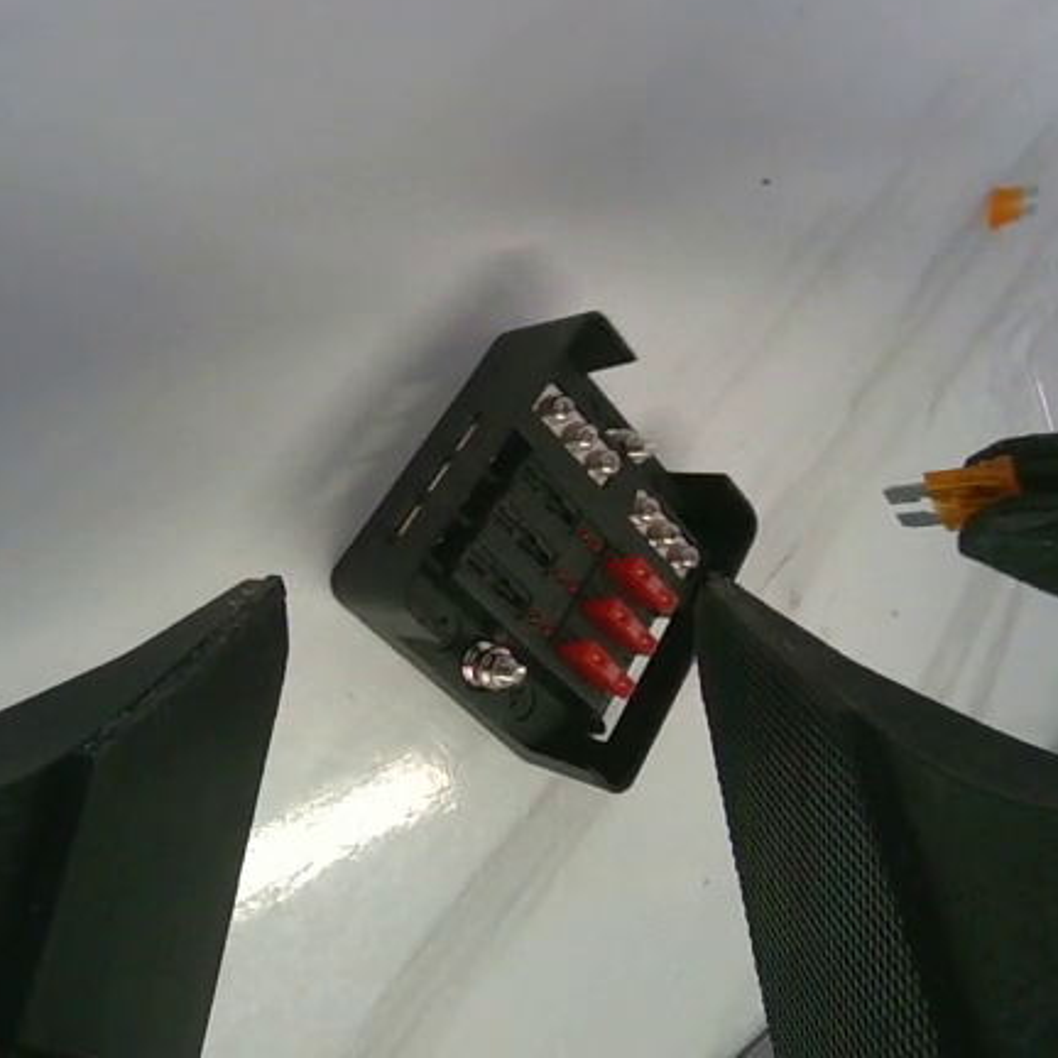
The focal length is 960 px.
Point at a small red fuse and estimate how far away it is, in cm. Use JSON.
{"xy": [633, 574], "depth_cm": 23.2}
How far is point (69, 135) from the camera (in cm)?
18.7
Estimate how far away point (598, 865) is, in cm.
27.0
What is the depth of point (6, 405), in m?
0.180
